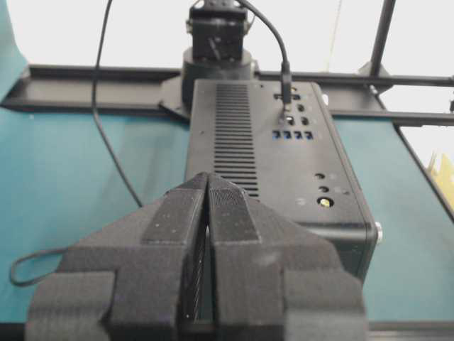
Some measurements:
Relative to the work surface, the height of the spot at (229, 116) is 172 mm.
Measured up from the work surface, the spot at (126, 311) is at 303 mm.
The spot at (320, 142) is 177 mm above the work surface.
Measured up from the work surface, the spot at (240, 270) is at 304 mm.
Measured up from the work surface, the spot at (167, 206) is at 293 mm.
